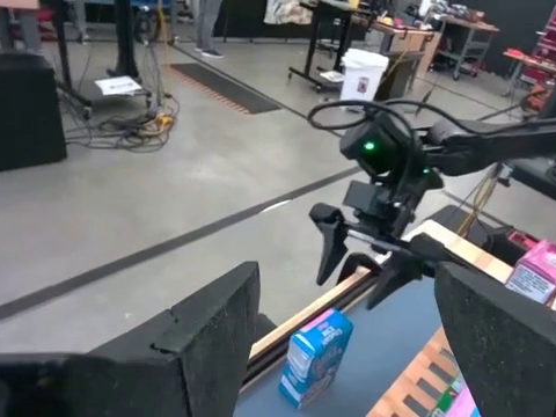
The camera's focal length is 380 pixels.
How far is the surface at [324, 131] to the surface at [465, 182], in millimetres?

Best guess: 1357 millimetres.

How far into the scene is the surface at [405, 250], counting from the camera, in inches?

Roughly 16.4 inches from the viewpoint.

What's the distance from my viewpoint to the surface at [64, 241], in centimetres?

Estimated at 191.0 centimetres.

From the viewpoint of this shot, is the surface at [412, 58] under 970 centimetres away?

yes

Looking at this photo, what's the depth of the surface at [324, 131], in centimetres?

Close to 357.4 centimetres.

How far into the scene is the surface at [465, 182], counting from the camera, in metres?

3.101 metres.

